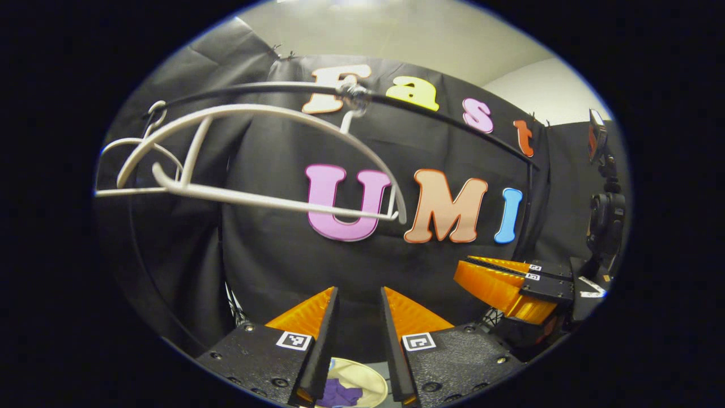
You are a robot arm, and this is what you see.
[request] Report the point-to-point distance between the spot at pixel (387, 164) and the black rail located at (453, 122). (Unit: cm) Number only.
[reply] 36.7
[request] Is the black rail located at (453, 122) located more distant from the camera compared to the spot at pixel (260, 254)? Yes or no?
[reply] No.
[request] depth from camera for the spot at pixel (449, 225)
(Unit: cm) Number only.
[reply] 60.9
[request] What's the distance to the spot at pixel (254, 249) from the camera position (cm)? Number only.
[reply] 57.8
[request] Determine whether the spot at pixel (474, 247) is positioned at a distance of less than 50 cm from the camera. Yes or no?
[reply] No.
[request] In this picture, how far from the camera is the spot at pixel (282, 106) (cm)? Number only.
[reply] 57.9
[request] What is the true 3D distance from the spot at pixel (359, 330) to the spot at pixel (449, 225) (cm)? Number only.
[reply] 63.8
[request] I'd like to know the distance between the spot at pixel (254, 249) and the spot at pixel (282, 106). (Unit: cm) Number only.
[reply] 65.5
